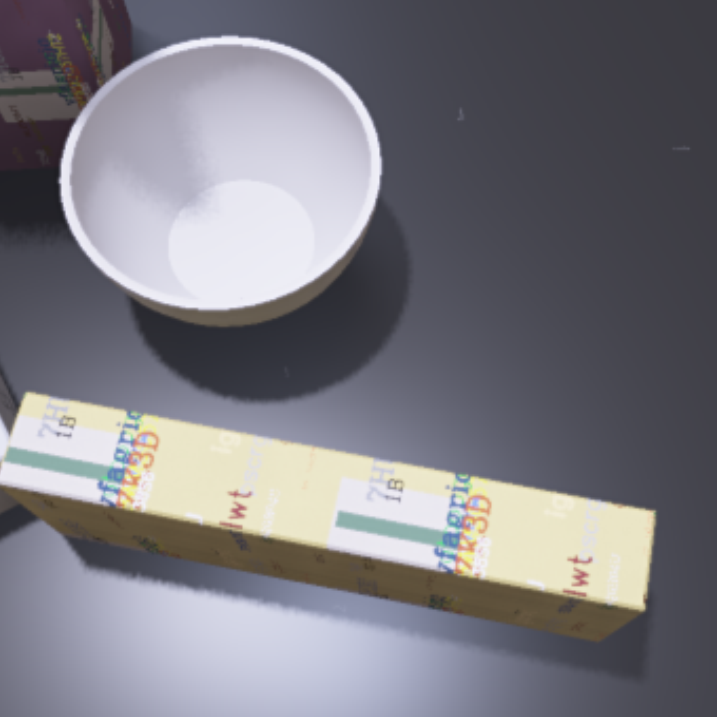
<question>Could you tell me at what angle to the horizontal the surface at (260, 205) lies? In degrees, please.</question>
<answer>0</answer>
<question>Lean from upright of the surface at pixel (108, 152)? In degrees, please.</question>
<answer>18</answer>
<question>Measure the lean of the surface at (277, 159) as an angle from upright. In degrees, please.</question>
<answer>36</answer>
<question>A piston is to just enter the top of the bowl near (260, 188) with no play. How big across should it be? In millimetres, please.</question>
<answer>82</answer>
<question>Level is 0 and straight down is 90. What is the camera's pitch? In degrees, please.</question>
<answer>66</answer>
